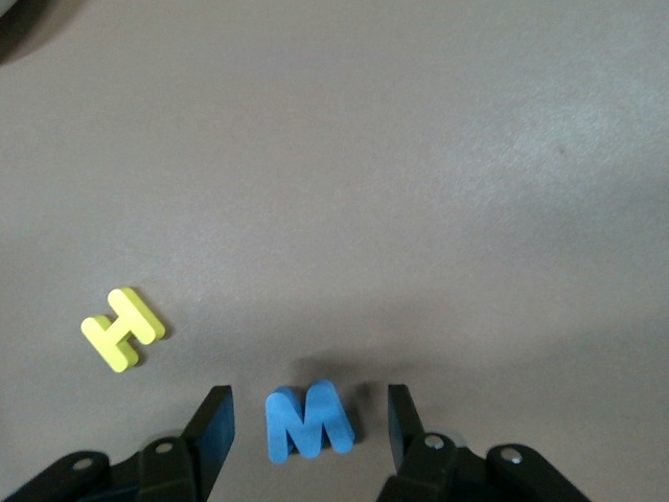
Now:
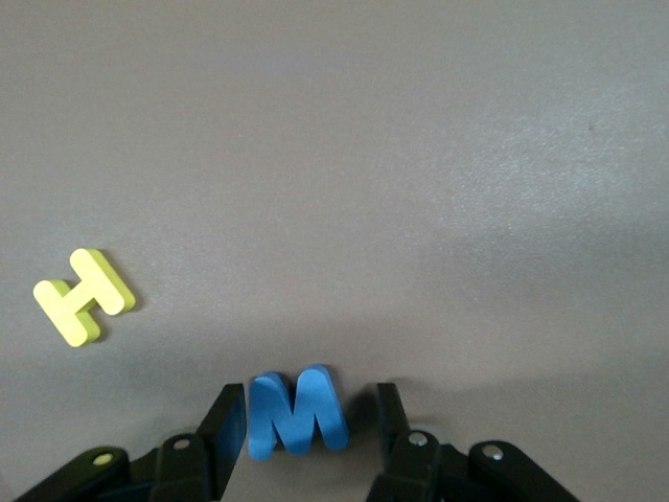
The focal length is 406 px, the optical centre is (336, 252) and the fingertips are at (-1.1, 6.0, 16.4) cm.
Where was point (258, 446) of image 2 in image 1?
[276, 451]
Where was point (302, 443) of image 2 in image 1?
[314, 447]
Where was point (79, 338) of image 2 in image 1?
[122, 364]
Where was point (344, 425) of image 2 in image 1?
[350, 429]
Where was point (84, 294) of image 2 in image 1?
[122, 327]
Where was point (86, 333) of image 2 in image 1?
[126, 359]
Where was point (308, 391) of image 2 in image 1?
[317, 401]
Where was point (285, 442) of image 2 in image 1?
[299, 447]
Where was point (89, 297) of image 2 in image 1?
[126, 330]
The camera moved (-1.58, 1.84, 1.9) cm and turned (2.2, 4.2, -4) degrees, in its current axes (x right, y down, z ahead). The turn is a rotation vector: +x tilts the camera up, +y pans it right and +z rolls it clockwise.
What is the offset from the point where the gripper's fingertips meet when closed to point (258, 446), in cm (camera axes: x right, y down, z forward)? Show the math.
Same point in image 1: (276, 451)
Lens distortion: small
With the camera's turn undone = (276, 451) rotated by (-2.2, -4.2, 4) degrees = (229, 468)
Disparity in x = 229 − 258 = -29 px
Pixels from centre = 229 − 336 = -107 px
Depth = (focal length × move right − pixels from centre × move ahead) ÷ disparity = (406 × (-1.58) − (-107) × 1.9) ÷ (-29) = (-641.48 − (-203.3)) ÷ (-29) = -438.18 ÷ (-29) = 15.1 cm
Right of the camera = (x − centre x) × depth ÷ focal length = (258 − 336) × 15.1 ÷ 406 = -2.9 cm
Down from the camera = (y − centre y) × depth ÷ focal length = (446 − 252) × 15.1 ÷ 406 = 7.2 cm
From the fingertips = (right, down, depth) − fingertips = (-2.9, 7.2, 15.1) − (-1.1, 6.0, 16.4) = (-1.8, 1.2, -1.3) cm
If I closed now, would that point be between the fingertips? maybe
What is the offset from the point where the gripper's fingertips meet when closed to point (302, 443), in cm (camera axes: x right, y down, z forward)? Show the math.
Same point in image 1: (314, 447)
Lens distortion: small
With the camera's turn undone = (314, 447) rotated by (-2.2, -4.2, 4) degrees = (269, 465)
Disparity in x = 269 − 302 = -33 px
Pixels from centre = 269 − 336 = -67 px
Depth = (focal length × move right − pixels from centre × move ahead) ÷ disparity = (406 × (-1.58) − (-67) × 1.9) ÷ (-33) = (-641.48 − (-127.3)) ÷ (-33) = -514.18 ÷ (-33) = 15.6 cm
Right of the camera = (x − centre x) × depth ÷ focal length = (302 − 336) × 15.6 ÷ 406 = -1.3 cm
Down from the camera = (y − centre y) × depth ÷ focal length = (443 − 252) × 15.6 ÷ 406 = 7.3 cm
From the fingertips = (right, down, depth) − fingertips = (-1.3, 7.3, 15.6) − (-1.1, 6.0, 16.4) = (-0.2, 1.3, -0.8) cm
If I closed now, would that point be between the fingertips? maybe
